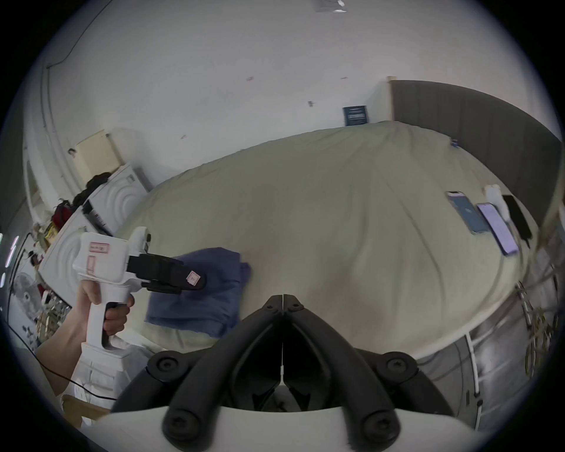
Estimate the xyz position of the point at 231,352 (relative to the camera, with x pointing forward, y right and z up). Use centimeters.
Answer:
(5.2, -2.0, -4.9)

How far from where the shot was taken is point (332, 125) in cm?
102.9

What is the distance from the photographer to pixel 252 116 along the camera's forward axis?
3.285 feet

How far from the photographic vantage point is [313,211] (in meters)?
0.38

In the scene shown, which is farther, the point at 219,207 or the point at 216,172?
the point at 216,172

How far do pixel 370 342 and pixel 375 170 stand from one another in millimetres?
453

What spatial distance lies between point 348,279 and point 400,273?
0.09m

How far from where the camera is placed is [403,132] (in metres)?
0.60

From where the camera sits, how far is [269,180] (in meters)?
0.56

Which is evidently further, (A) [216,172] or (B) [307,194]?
(A) [216,172]

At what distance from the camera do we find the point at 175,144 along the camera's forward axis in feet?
3.59

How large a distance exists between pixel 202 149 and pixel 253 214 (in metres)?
1.07

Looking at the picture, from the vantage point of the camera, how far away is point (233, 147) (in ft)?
3.78

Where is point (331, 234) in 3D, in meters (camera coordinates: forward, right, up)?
(0.321, 0.096, -0.017)

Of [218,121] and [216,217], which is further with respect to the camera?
[218,121]

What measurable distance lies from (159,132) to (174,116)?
21.1 centimetres

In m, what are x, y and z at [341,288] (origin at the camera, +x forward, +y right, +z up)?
(0.240, 0.092, -0.097)

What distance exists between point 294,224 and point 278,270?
117 mm

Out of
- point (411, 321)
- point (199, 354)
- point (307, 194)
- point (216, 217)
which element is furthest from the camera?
point (216, 217)

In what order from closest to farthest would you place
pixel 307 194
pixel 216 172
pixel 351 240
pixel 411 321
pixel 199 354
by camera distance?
1. pixel 199 354
2. pixel 411 321
3. pixel 351 240
4. pixel 307 194
5. pixel 216 172

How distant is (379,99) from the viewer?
851mm

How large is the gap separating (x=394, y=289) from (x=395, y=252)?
0.07 meters

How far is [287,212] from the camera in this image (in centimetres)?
40.5
